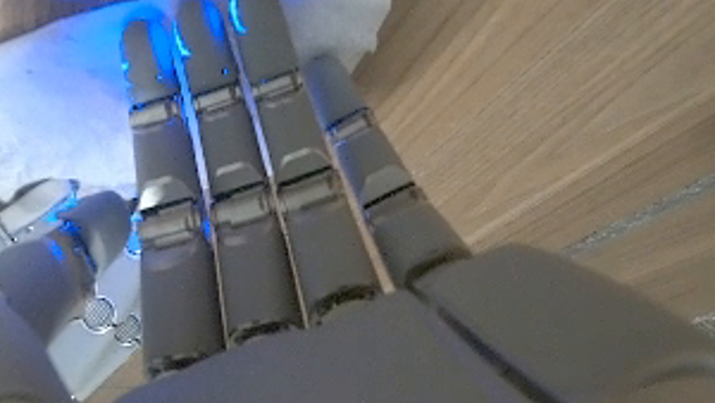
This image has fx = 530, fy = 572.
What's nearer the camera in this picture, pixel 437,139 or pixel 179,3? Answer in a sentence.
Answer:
Looking at pixel 437,139 and pixel 179,3, what sits nearer the lens is pixel 179,3.
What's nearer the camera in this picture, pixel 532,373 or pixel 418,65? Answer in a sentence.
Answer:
Looking at pixel 532,373 and pixel 418,65, what sits nearer the lens is pixel 532,373.
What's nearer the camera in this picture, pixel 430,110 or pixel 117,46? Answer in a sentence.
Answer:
Looking at pixel 430,110 and pixel 117,46, what sits nearer the lens is pixel 117,46.
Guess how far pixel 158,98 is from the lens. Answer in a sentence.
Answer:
The z-distance from the camera to pixel 158,98 is 11.3 cm.
